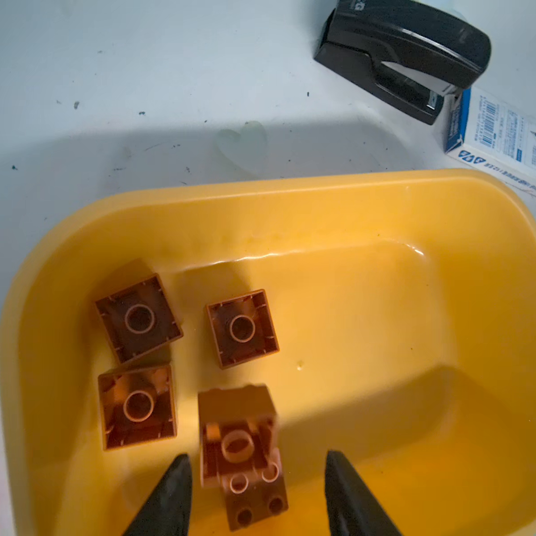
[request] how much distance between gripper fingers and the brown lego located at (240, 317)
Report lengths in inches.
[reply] around 3.0 in
